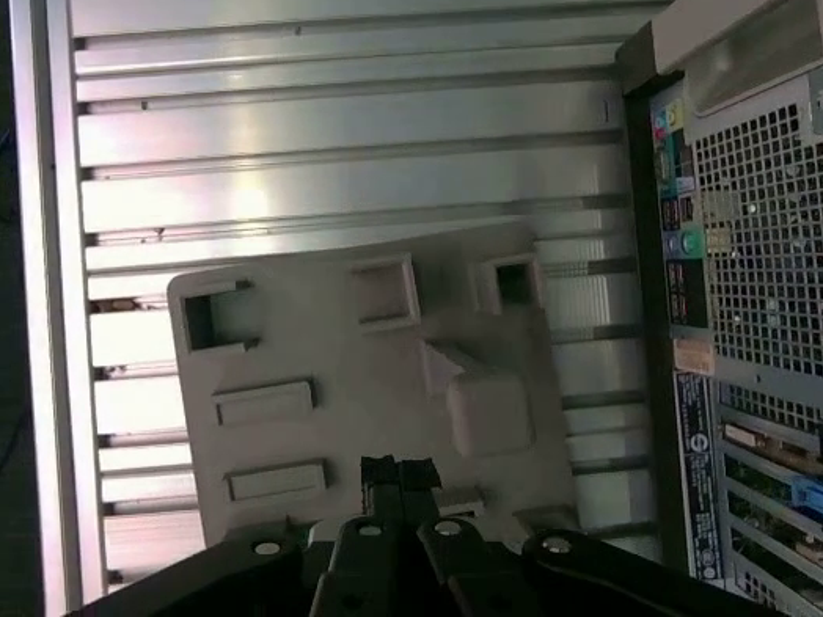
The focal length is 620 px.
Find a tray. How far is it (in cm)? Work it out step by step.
Location: (330, 335)
Edges: (186, 415), (551, 364)
Size in the image = sqrt((551 - 186)^2 + (415 - 364)^2) = 369 px
Real size ≈ 21.5 cm
Distance from the camera = focal length * real size / size in the image = 620 * 21.5 / 369 = 36.1 cm
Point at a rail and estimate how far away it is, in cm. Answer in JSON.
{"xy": [41, 256], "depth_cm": 36.5}
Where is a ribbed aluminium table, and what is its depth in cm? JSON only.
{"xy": [330, 52], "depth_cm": 37.5}
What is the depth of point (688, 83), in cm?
31.9
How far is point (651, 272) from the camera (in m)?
0.36
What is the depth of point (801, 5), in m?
0.23
